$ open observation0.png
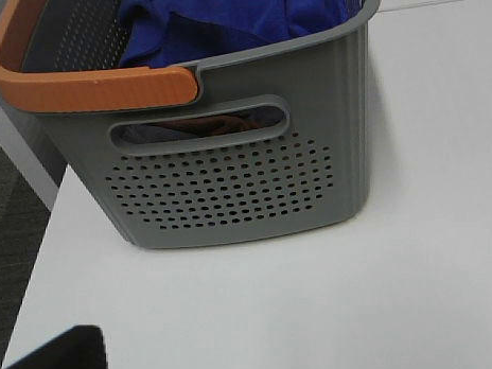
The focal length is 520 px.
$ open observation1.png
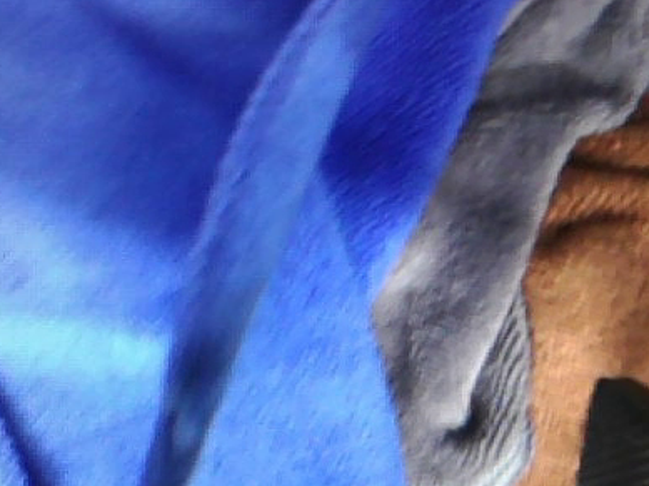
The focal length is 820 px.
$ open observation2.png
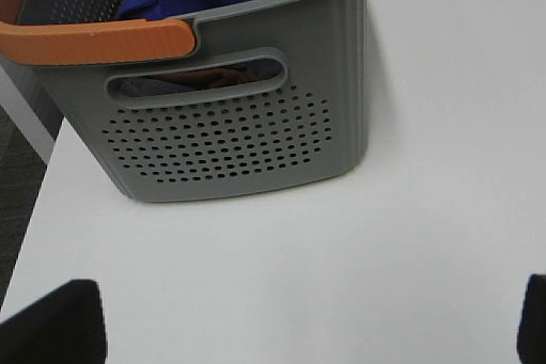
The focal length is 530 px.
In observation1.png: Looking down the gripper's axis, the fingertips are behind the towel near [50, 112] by 56 millimeters.
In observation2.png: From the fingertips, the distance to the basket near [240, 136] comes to 286 millimeters.
